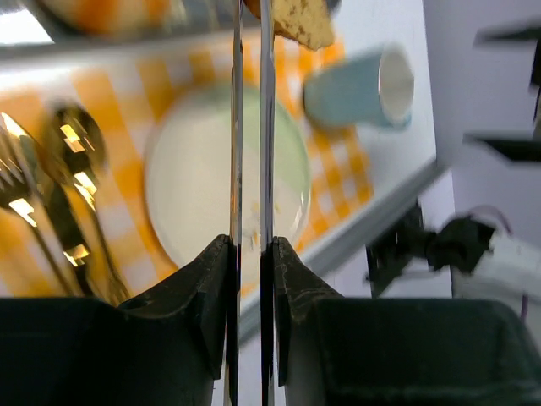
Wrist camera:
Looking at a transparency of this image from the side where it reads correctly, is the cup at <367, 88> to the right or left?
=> Right.
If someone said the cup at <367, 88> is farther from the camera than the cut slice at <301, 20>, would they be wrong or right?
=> Right.
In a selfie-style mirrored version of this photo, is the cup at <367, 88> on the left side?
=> Yes.
